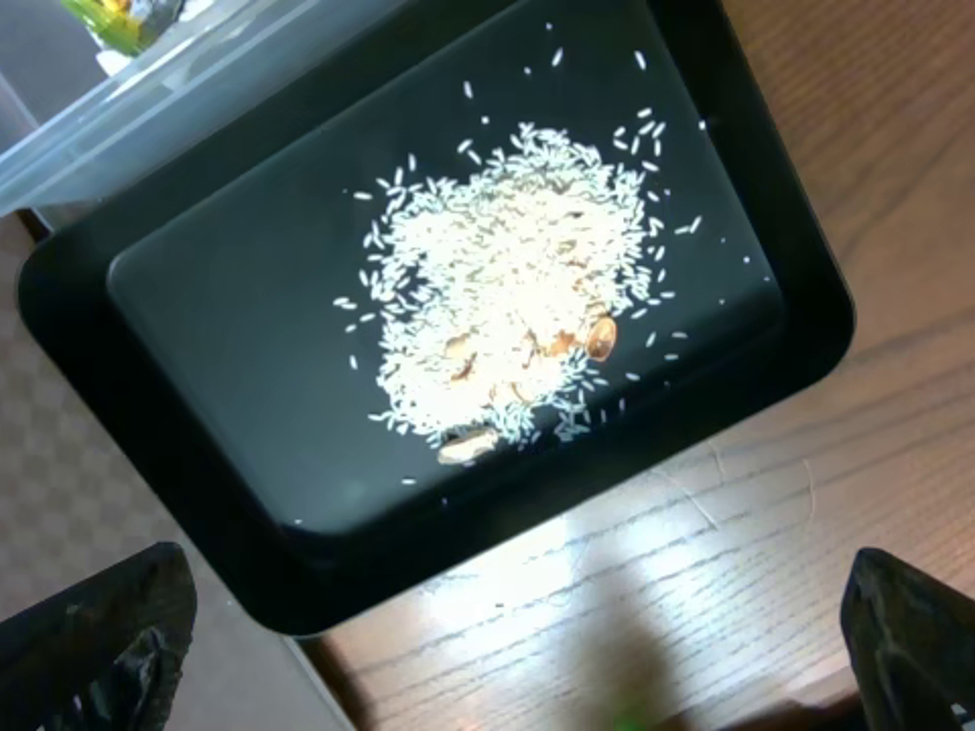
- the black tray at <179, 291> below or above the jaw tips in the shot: Above.
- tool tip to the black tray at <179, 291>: 0.238 m.
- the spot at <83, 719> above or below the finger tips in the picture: Below.
